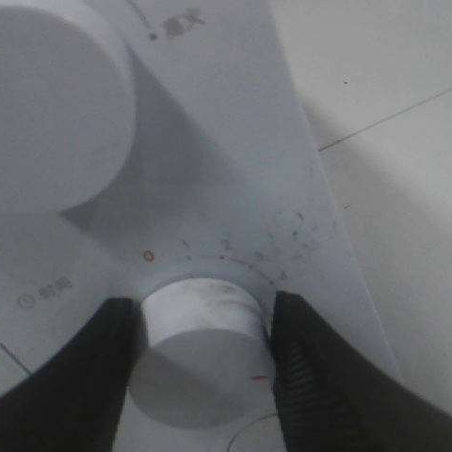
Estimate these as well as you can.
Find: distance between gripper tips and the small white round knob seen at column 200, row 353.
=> Around 1.2 cm.
